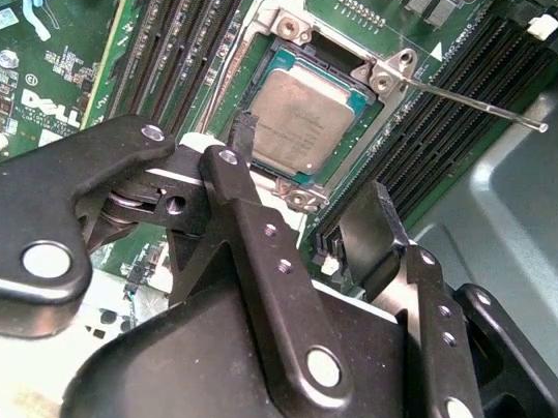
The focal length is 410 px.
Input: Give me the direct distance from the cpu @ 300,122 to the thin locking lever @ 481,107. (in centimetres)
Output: Around 7.5 cm.
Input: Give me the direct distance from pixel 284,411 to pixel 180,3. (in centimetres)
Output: Around 15.1 cm.
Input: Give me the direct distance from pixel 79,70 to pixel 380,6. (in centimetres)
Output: Around 13.0 cm.
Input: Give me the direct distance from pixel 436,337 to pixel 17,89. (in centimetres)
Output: Around 19.4 cm.
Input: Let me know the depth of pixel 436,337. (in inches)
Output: Around 3.4 in.
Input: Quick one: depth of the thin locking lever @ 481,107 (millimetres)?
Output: Around 132 mm.
